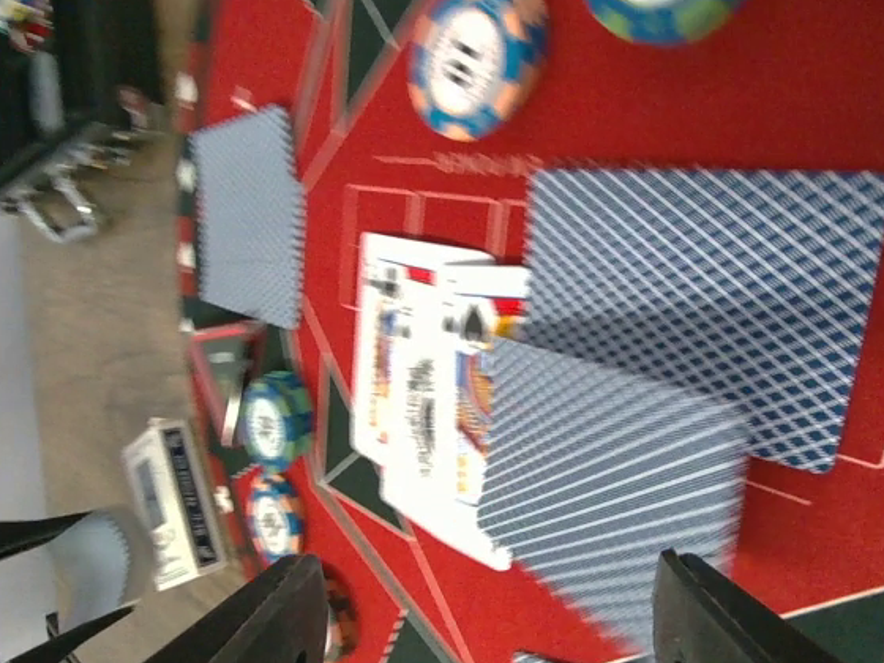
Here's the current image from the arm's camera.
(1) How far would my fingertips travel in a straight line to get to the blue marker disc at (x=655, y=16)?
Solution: 12.3 centimetres.
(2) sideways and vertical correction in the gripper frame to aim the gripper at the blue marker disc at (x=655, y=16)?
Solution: Right 3.6 centimetres, up 8.4 centimetres.
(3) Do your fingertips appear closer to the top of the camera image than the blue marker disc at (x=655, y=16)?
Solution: No.
